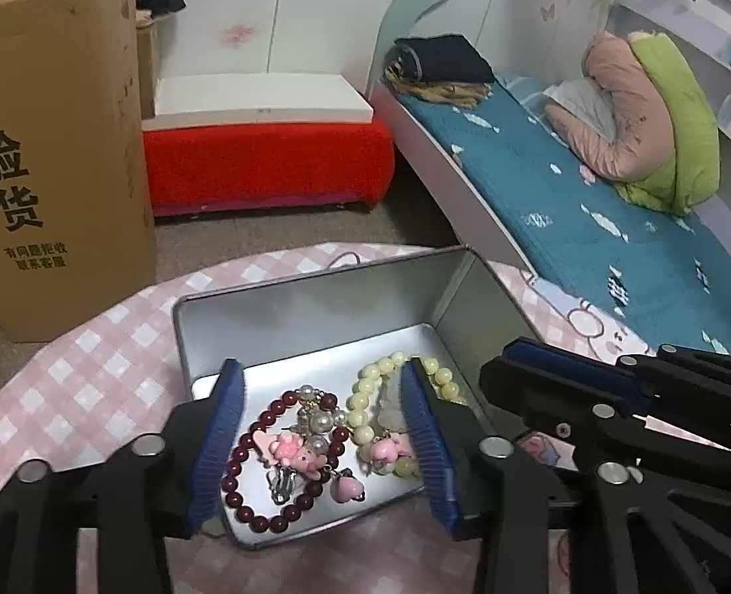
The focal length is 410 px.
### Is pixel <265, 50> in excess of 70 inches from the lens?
No

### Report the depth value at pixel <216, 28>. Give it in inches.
41.7 inches or so.

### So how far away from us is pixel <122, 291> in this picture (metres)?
0.831 metres, roughly.

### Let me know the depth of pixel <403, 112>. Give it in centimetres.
Estimated at 122.2 centimetres.

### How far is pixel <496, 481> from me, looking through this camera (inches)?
The camera is 2.8 inches from pixel <496, 481>.

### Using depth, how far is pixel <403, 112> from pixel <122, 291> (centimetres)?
My estimate is 98.6 centimetres.

